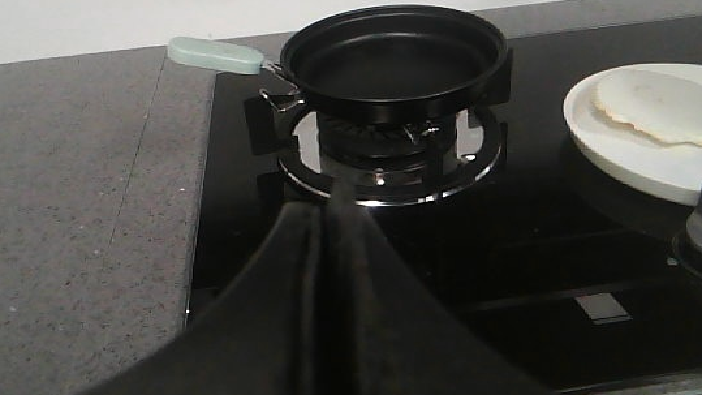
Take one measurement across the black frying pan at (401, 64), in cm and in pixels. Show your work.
True size ≈ 21.7 cm
Opposite edges: (186, 64), (508, 64)
Size in pixels = 508 - 186 = 322 px
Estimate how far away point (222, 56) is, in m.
0.426
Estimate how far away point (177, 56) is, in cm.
42.2
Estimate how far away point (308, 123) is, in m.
0.528
